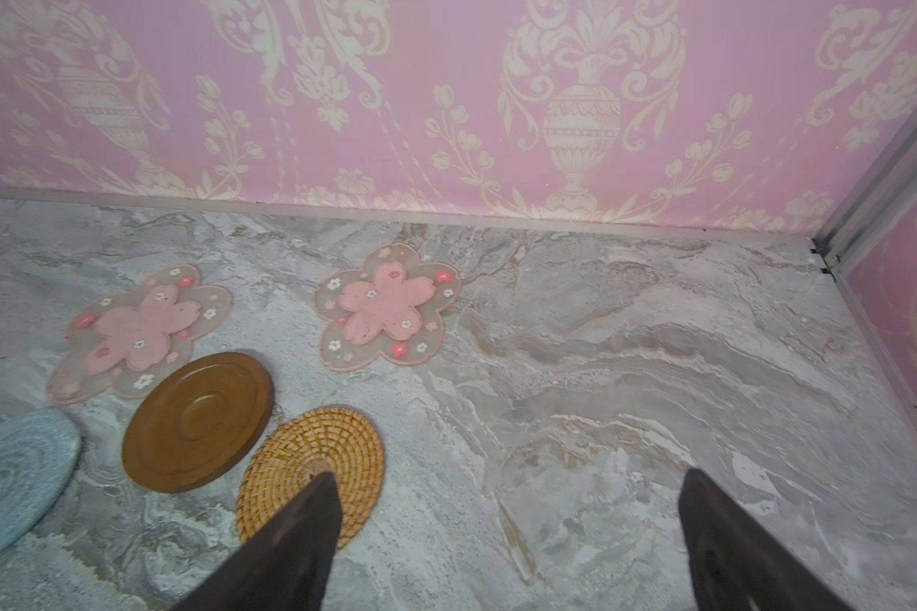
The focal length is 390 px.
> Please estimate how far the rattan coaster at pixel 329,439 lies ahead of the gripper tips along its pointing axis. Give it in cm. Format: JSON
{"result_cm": 16.5}
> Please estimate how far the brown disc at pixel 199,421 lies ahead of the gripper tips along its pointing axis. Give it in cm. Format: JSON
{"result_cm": 18.0}
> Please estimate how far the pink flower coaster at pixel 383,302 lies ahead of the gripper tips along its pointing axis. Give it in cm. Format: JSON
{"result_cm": 28.8}
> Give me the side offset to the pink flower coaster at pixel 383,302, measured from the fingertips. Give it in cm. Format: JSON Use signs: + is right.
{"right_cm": -12.5}
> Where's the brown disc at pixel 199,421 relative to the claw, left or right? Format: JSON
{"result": "left"}
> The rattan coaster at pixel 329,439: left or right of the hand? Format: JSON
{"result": "left"}
